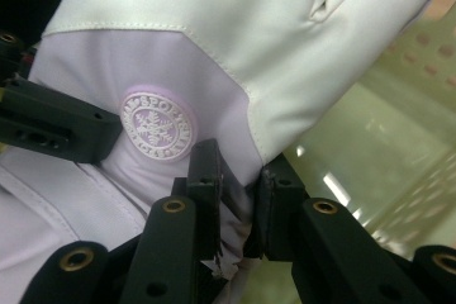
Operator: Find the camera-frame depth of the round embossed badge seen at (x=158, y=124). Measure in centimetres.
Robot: 8.4
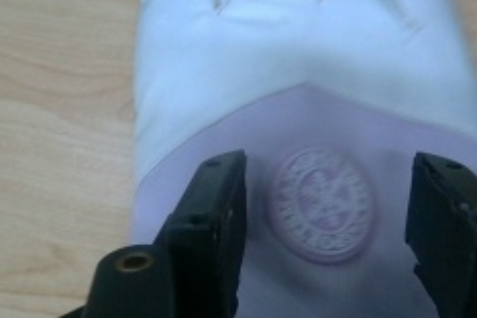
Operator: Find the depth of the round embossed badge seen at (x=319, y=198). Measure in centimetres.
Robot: 9.7
